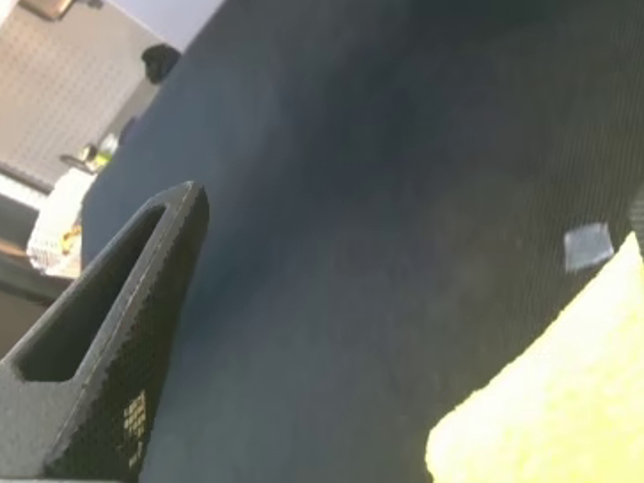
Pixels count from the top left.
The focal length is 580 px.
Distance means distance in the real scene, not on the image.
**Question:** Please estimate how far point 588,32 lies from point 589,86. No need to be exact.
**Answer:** 29mm

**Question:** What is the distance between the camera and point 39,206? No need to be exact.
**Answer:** 2537mm

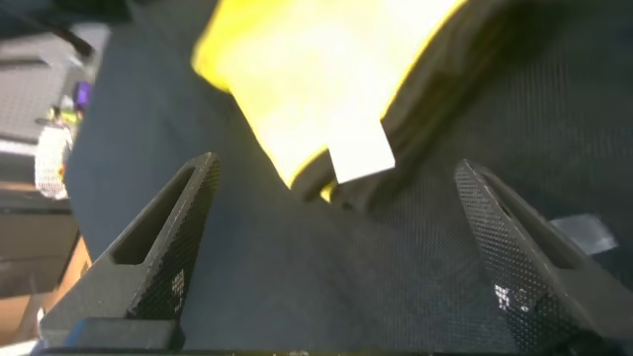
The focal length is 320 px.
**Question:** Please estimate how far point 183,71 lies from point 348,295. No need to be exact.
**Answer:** 238mm

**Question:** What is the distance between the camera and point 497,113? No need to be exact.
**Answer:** 137mm

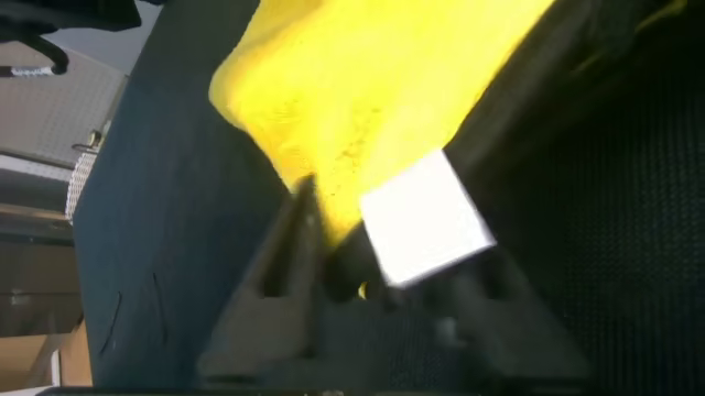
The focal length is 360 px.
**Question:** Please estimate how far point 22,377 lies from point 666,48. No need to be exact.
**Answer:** 2996mm

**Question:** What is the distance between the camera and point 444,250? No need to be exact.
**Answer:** 74mm

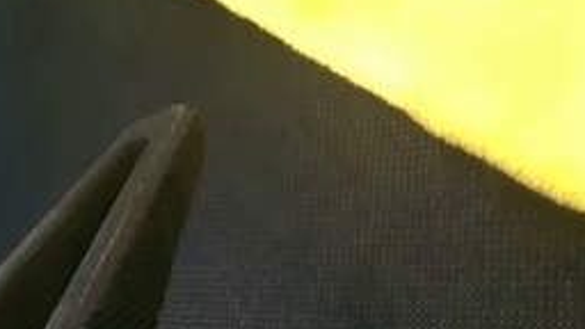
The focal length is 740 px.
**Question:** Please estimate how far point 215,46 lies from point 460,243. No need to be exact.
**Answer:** 86mm

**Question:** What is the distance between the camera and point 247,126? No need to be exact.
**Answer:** 186mm

